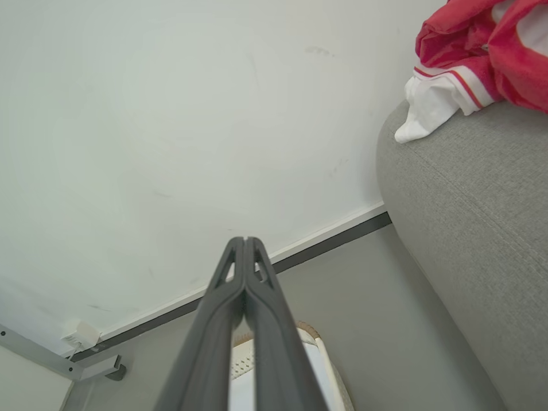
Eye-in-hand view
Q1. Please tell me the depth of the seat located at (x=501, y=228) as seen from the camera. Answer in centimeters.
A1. approximately 22.6 cm

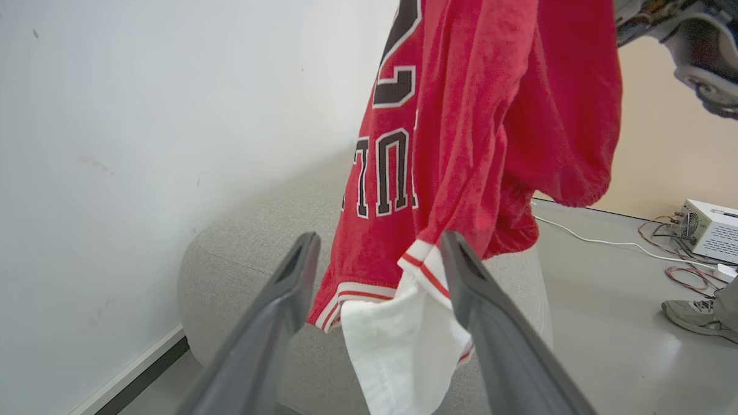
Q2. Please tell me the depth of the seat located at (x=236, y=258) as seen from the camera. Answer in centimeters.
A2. approximately 44.1 cm

